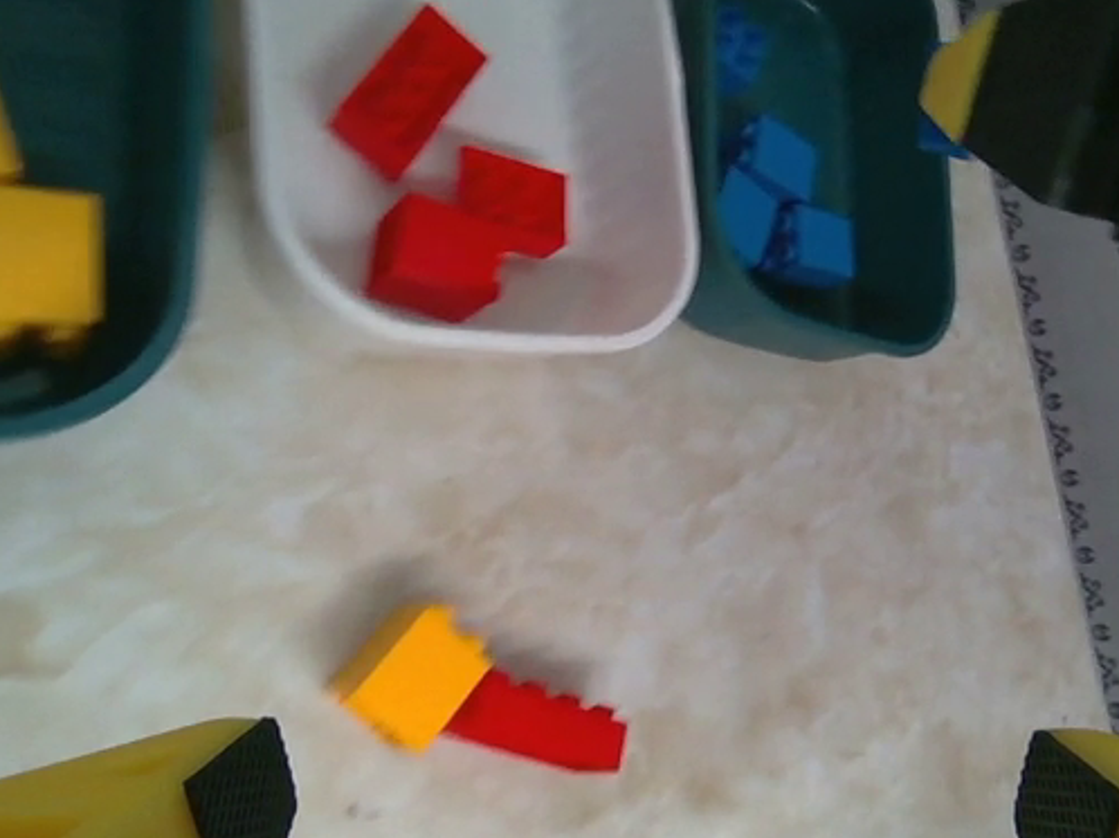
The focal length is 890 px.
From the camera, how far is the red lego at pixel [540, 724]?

12.5 inches.

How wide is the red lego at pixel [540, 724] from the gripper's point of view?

1.0 inches.

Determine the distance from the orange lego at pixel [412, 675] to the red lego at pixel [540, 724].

2.1 inches.

